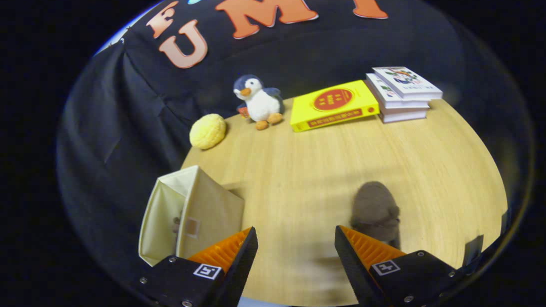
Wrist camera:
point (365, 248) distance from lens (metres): 0.08
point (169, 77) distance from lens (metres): 0.76
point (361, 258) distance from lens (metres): 0.07
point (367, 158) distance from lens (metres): 0.33
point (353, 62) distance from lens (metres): 0.51
